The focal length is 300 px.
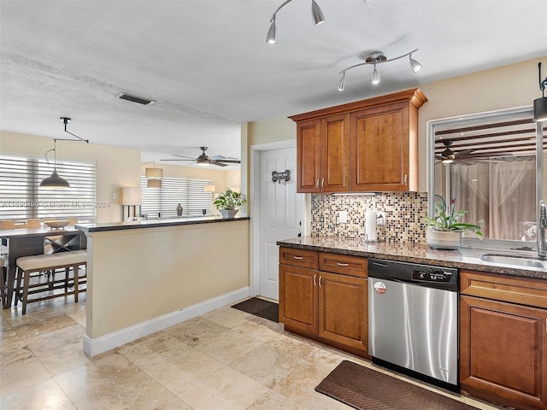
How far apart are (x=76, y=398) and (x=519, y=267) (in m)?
3.06

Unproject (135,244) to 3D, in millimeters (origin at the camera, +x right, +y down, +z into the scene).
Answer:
(-1374, 396, 2951)

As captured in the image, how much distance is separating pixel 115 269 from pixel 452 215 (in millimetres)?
3142

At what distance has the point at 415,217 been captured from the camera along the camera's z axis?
2.91m

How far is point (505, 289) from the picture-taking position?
1.89 m

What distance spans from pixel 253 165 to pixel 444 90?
2.44m

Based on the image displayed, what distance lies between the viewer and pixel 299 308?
2.91m

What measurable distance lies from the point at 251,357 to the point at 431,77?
2.98 m

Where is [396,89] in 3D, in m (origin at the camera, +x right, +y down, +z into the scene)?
(1.24, -1.17, 2.99)

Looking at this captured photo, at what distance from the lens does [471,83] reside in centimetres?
261

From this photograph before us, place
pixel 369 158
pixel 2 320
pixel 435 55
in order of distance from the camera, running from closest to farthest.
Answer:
1. pixel 435 55
2. pixel 369 158
3. pixel 2 320

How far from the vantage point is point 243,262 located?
166 inches

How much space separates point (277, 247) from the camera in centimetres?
410

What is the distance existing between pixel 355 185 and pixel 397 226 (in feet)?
2.05

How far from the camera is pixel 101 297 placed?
2707mm

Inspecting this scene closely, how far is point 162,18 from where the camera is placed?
1.84 metres

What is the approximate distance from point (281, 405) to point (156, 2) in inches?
103

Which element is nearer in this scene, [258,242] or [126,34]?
[126,34]

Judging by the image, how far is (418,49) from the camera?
2.22 metres

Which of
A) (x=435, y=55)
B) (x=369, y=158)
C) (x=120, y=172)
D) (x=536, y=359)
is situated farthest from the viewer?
(x=120, y=172)

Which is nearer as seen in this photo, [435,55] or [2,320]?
[435,55]

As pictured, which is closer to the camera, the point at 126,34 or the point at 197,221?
the point at 126,34

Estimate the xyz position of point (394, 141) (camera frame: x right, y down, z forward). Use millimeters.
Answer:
(1094, -576, 2682)
